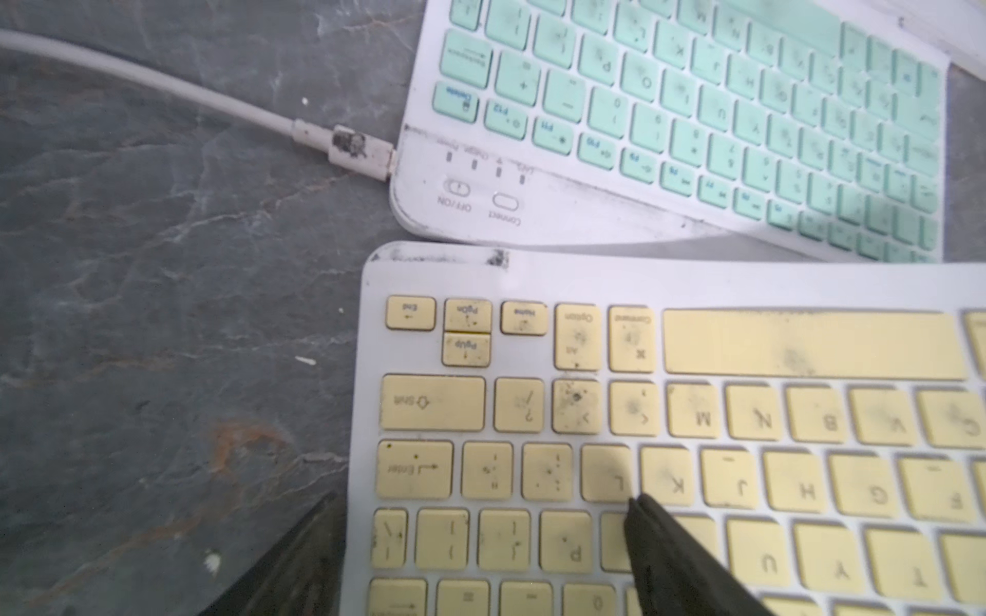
[INFO] lateral correction for the wireless keyboard located at (772, 394): right
[INFO] the wireless keyboard located at (772, 394) approach depth from the jaw tips (centimeters): 1.5
